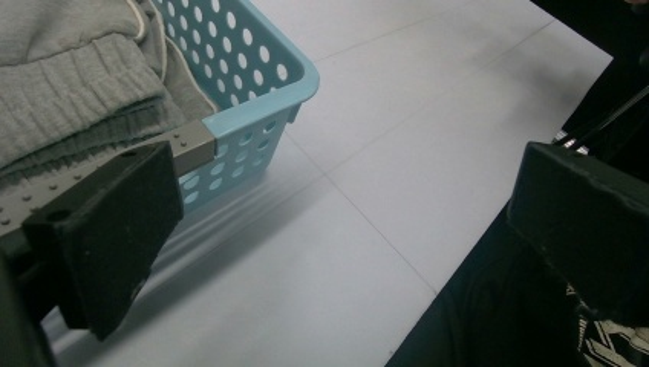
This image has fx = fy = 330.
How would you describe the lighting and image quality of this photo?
The photo is dim and slightly soft, with dark objects losing detail in shadow.
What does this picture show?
A close view from a gripper with two dark fingers over a pale surface with thin lines, with a light blue perforated basket of grey fabric at the upper left and dark areas on the right.
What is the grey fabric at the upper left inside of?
A light blue plastic basket
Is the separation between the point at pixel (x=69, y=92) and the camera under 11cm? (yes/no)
no
